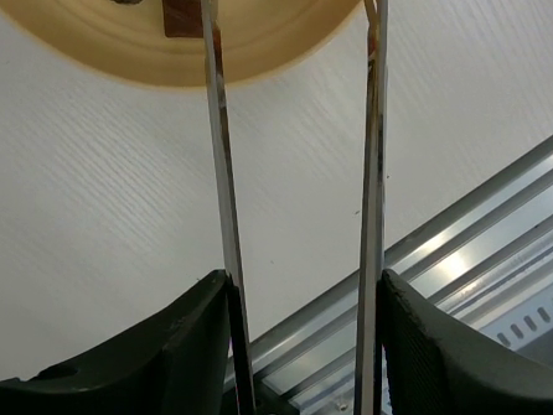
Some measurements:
Find which of the surface at column 417, row 278 and the yellow-orange plate located at column 268, row 45 lies farther from the camera. The surface at column 417, row 278
Depth to the aluminium rail located at column 516, row 243, please. 0.306 meters
What's the spatial distance between the surface at column 428, row 252 and the surface at column 474, row 19? 0.140 meters
I want to know how far the surface at column 61, row 83 is from the camera. 0.246 meters
What is the depth value of the surface at column 119, row 375? 0.071 meters
distance from camera to the surface at column 518, row 13? 0.242 meters
The yellow-orange plate located at column 268, row 45 and the aluminium rail located at column 516, row 243: distance? 0.203 meters
